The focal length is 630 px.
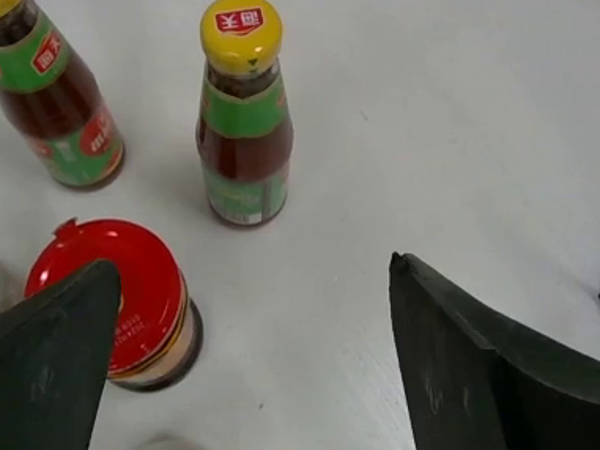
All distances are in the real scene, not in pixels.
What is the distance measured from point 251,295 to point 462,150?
0.180 meters

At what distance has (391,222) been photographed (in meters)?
0.421

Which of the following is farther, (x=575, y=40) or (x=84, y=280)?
(x=575, y=40)

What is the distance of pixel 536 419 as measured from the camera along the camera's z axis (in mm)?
69

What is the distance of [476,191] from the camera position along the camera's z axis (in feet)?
1.417

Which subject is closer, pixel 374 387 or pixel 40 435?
pixel 40 435

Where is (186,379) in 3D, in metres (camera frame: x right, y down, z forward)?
(-0.069, 0.094, 0.380)

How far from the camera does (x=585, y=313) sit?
410 millimetres

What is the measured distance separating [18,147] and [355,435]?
0.959ft

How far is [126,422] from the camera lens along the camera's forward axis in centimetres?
37.0

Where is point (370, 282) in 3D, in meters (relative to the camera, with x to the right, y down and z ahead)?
(0.045, 0.037, 0.407)

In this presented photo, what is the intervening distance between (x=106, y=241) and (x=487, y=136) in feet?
0.954

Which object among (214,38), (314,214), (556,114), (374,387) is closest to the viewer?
(214,38)

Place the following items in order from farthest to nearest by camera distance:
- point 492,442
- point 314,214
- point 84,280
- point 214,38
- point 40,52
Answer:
1. point 314,214
2. point 40,52
3. point 214,38
4. point 84,280
5. point 492,442

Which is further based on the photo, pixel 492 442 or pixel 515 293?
pixel 515 293

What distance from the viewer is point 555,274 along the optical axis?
41.7 centimetres

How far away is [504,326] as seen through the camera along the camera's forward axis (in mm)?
101

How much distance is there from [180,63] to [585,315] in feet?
1.069

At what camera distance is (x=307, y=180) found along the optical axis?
0.426 m

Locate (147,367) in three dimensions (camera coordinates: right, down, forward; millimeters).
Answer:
(-65, 60, 266)

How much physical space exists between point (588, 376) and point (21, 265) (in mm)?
382

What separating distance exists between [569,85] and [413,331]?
0.401 meters

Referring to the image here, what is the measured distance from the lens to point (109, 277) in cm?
14.1
